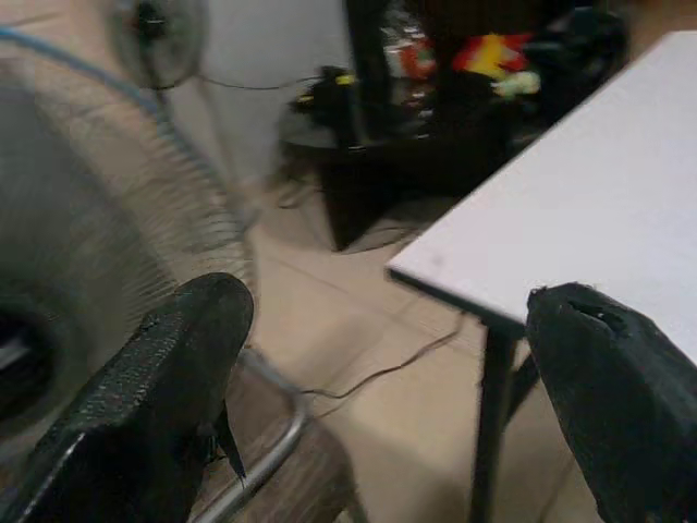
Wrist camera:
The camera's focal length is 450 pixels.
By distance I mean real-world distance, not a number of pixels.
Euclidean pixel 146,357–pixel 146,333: 0.3 inches
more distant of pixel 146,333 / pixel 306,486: Pixel 306,486
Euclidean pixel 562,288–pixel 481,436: 17.0 inches
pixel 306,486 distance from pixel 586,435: 21.5 inches
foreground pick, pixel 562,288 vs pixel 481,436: Pixel 562,288
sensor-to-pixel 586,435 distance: 3.1 inches
